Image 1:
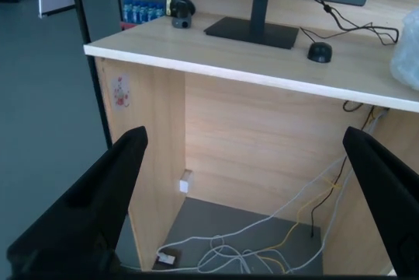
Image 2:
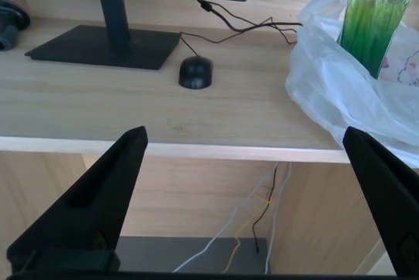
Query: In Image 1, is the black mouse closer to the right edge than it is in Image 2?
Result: yes
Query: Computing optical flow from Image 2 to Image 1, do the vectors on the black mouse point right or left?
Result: right
